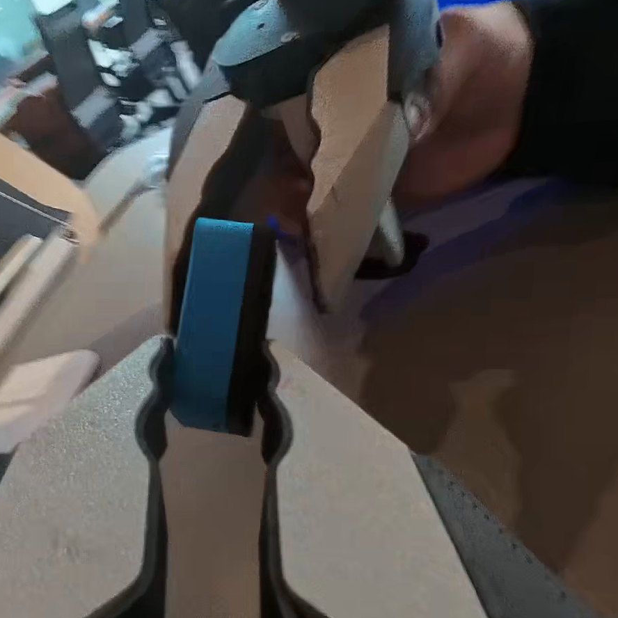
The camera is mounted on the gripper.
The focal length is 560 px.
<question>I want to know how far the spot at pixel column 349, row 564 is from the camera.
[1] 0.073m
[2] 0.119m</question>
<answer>[1]</answer>
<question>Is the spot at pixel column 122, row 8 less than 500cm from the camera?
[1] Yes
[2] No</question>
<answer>[1]</answer>
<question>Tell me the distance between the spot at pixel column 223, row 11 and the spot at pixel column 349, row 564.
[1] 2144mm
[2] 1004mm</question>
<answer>[1]</answer>
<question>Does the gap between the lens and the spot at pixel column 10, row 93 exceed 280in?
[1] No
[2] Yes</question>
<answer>[1]</answer>
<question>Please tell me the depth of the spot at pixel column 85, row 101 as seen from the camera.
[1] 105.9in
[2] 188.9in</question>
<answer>[1]</answer>
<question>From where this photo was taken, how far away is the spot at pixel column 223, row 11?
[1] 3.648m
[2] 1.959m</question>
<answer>[2]</answer>
